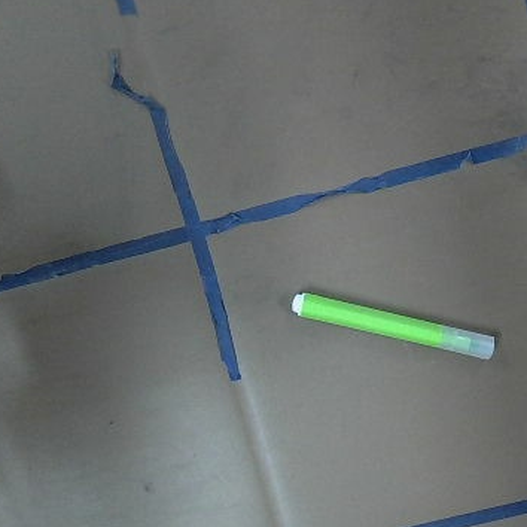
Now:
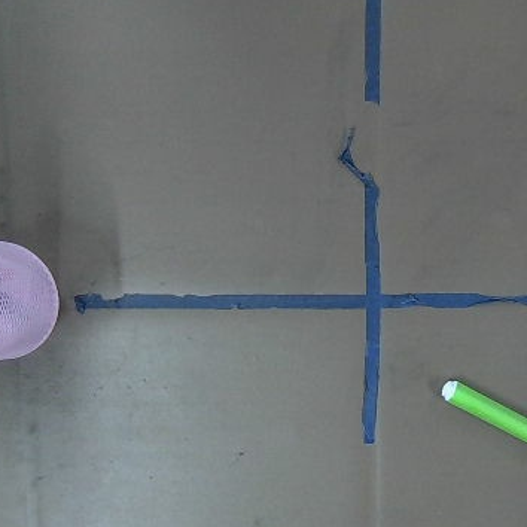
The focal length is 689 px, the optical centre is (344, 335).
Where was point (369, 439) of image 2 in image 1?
[235, 376]
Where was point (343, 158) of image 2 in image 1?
[116, 85]
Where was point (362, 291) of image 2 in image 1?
[181, 223]
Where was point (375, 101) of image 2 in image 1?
[132, 13]
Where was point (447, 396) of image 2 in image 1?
[299, 311]
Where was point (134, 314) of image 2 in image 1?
out of view
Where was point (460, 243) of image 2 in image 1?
[268, 144]
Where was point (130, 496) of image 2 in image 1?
[15, 492]
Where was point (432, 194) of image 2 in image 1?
[222, 98]
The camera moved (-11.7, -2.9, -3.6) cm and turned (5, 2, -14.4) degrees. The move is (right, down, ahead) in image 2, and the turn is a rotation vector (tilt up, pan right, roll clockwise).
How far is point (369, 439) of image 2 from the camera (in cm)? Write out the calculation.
Match in image 1: (235, 376)
Lens distortion: small
Corrected for the turn = (235, 376) rotated by (-5, -2, 14.4) degrees = (195, 405)
Shift in x = 195 - 369 = -174 px
Pixels from centre = 195 - 344 = -149 px
Depth = (focal length * move right - pixels from centre * move ahead) / shift = (689 * (-11.7) - (-149) * (-3.6)) / (-174) = (-8061.3 - 536.4) / (-174) = -8597.7 / (-174) = 49.4 cm
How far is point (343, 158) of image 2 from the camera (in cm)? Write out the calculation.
Match in image 1: (116, 85)
Lens distortion: small
Corrected for the turn = (116, 85) rotated by (-5, -2, 14.4) degrees = (158, 98)
Shift in x = 158 - 343 = -185 px
Pixels from centre = 158 - 344 = -186 px
Depth = (focal length * move right - pixels from centre * move ahead) / shift = (689 * (-11.7) - (-186) * (-3.6)) / (-185) = (-8061.3 - 669.6) / (-185) = -8730.9 / (-185) = 47.2 cm
